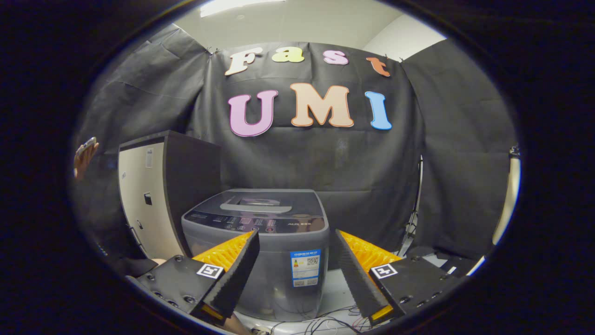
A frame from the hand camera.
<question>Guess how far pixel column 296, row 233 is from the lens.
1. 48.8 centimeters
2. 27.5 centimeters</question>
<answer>2</answer>
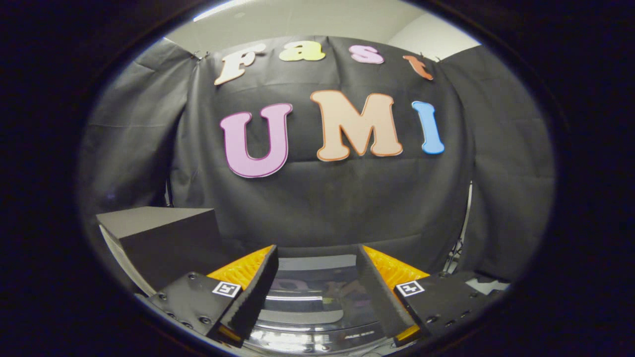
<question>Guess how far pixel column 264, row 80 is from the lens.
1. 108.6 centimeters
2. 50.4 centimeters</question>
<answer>2</answer>
